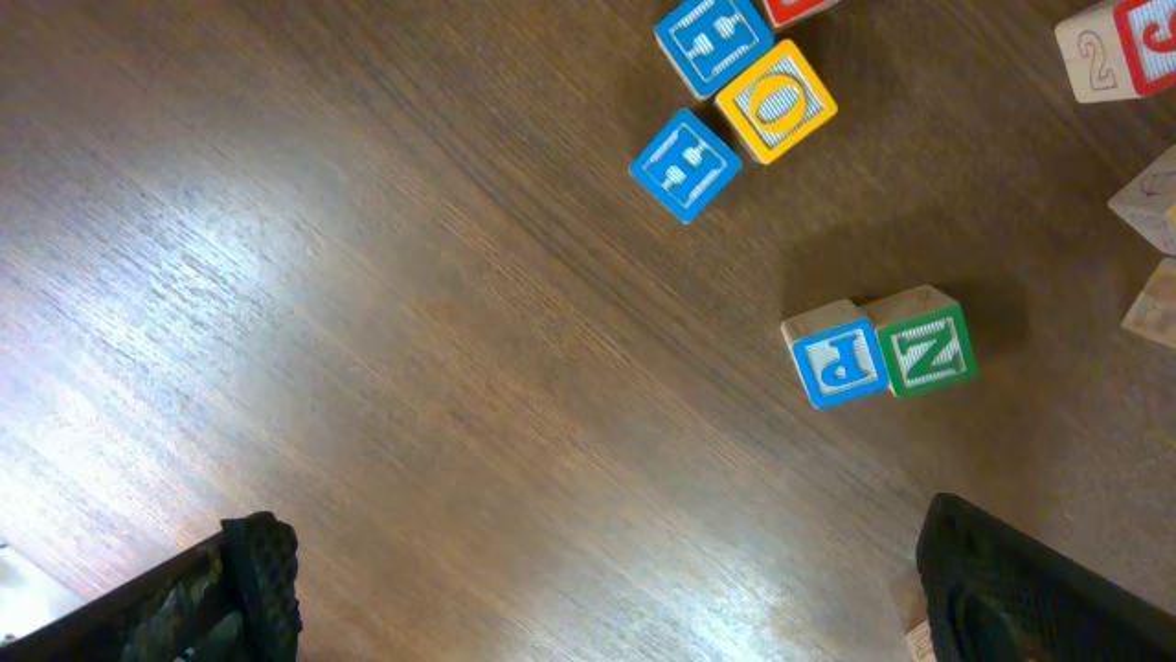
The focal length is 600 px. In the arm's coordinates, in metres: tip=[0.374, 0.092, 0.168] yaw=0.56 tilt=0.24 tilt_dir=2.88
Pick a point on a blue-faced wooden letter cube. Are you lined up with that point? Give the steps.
Blue-faced wooden letter cube: at (688, 164)
Where the gripper would land: (653, 299)
Gap right in the image ≈ 0.012 m
Gap up in the image ≈ 0.057 m
Image right, in the arm's axes = (cos(yaw), sin(yaw)) = (cos(0.56), sin(0.56)) = (0.847, 0.531)
Image up, in the arm's axes = (-sin(yaw), cos(yaw)) = (-0.531, 0.847)
Move = gap right × image right + gap up × image up = 0.012 × (0.847, 0.531) + 0.057 × (-0.531, 0.847) = (-0.020, 0.055) m
Goal = tip + move = (0.374, 0.092) + (-0.020, 0.055) = (0.354, 0.147) m
Length of the move = √((-0.020)² + 0.055²) = 0.059 m
Lined up (within 0.02 m)? 0.059 ≥ 0.02, so no
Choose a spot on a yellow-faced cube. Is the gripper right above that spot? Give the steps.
Yellow-faced cube: at (778, 103)
Where the gripper would land: (653, 299)
Gap right in the image ≈ 0.042 m
Gap up in the image ≈ 0.078 m
Image right, in the arm's axes = (cos(yaw), sin(yaw)) = (cos(0.56), sin(0.56)) = (0.847, 0.531)
Image up, in the arm's axes = (-sin(yaw), cos(yaw)) = (-0.531, 0.847)
Move = gap right × image right + gap up × image up = 0.042 × (0.847, 0.531) + 0.078 × (-0.531, 0.847) = (-0.006, 0.088) m
Goal = tip + move = (0.374, 0.092) + (-0.006, 0.088) = (0.368, 0.180) m
Length of the move = √((-0.006)² + 0.088²) = 0.088 m
Lined up (within 0.02 m)? 0.088 ≥ 0.02, so no
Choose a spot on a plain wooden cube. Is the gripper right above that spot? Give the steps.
Plain wooden cube: at (1142, 203)
Where the gripper would land: (653, 299)
Gap right in the image ≈ 0.169 m
Gap up in the image ≈ 0.047 m
Image right, in the arm's axes = (cos(yaw), sin(yaw)) = (cos(0.56), sin(0.56)) = (0.847, 0.531)
Image up, in the arm's axes = (-sin(yaw), cos(yaw)) = (-0.531, 0.847)
Move = gap right × image right + gap up × image up = 0.169 × (0.847, 0.531) + 0.047 × (-0.531, 0.847) = (0.118, 0.130) m
Goal = tip + move = (0.374, 0.092) + (0.118, 0.130) = (0.492, 0.222) m
Length of the move = √(0.118² + 0.130²) = 0.176 m
Lined up (within 0.02 m)? 0.176 ≥ 0.02, so no
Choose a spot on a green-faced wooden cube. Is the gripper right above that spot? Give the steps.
Green-faced wooden cube: at (915, 319)
Where the gripper would land: (653, 299)
Gap right in the image ≈ 0.097 m
Gap up in the image ≈ 0.004 m
Image right, in the arm's axes = (cos(yaw), sin(yaw)) = (cos(0.56), sin(0.56)) = (0.847, 0.531)
Image up, in the arm's axes = (-sin(yaw), cos(yaw)) = (-0.531, 0.847)
Move = gap right × image right + gap up × image up = 0.097 × (0.847, 0.531) + 0.004 × (-0.531, 0.847) = (0.080, 0.055) m
Goal = tip + move = (0.374, 0.092) + (0.080, 0.055) = (0.454, 0.147) m
Length of the move = √(0.080² + 0.055²) = 0.097 m
Lined up (within 0.02 m)? 0.097 ≥ 0.02, so no
